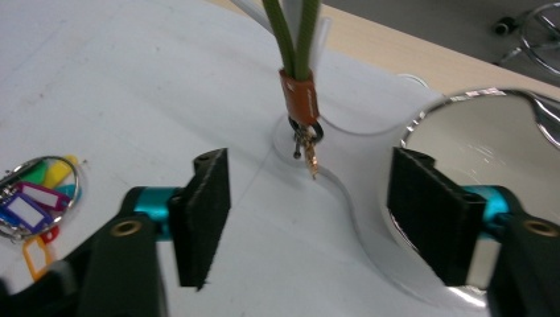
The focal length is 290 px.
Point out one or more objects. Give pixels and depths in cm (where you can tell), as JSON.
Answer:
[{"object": "green strap", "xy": [304, 48], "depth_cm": 14.2}, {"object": "round mirror", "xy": [493, 135]}, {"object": "orange band", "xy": [299, 95]}]

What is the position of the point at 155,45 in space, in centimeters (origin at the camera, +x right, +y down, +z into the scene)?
(-15.3, -13.8, 35.0)

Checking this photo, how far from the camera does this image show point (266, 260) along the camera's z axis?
250 mm

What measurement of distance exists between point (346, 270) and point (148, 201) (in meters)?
0.207

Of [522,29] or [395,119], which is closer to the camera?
[395,119]

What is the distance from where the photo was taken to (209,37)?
349mm

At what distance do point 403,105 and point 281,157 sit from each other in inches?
5.39

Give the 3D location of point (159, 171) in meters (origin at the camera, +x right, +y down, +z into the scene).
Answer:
(-0.121, 0.013, 0.289)

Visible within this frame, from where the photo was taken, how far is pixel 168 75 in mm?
331

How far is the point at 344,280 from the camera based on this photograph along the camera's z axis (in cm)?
24.0

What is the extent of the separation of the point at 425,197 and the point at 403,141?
0.110m

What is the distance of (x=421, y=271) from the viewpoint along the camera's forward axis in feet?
0.743

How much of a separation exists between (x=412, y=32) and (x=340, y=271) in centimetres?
116.3

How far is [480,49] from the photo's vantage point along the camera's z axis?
1069mm

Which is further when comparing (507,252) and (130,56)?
(130,56)

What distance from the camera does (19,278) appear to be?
10.22 inches

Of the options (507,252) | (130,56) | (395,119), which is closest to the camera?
(507,252)

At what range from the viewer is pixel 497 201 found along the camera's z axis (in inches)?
2.99
